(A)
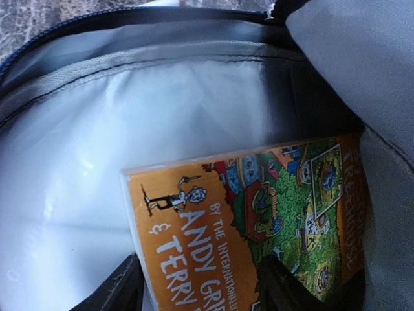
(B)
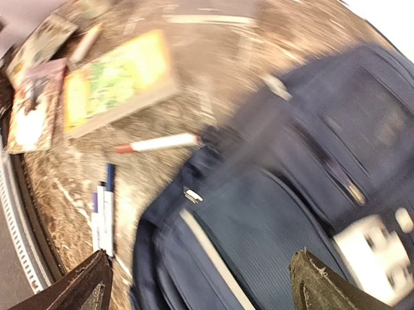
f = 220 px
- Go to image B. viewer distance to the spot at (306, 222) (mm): 189
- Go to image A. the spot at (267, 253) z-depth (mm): 99
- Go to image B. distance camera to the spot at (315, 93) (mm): 205
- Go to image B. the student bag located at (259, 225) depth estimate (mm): 205
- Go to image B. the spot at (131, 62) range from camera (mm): 323
